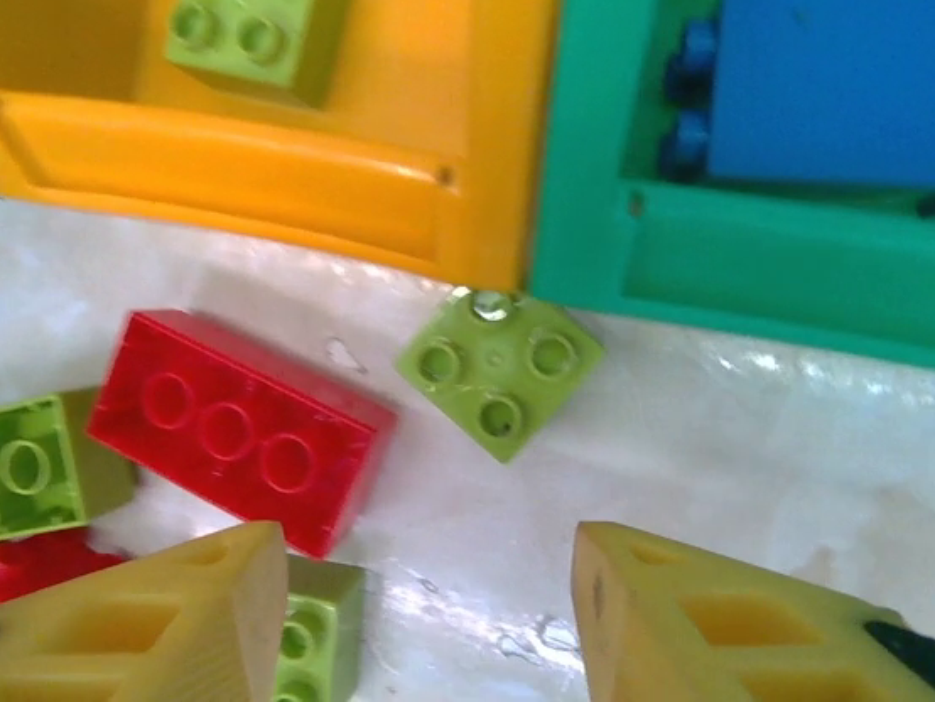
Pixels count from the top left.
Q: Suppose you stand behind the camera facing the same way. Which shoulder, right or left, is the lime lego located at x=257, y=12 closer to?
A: left
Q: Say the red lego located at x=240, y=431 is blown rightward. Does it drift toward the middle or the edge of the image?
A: the middle
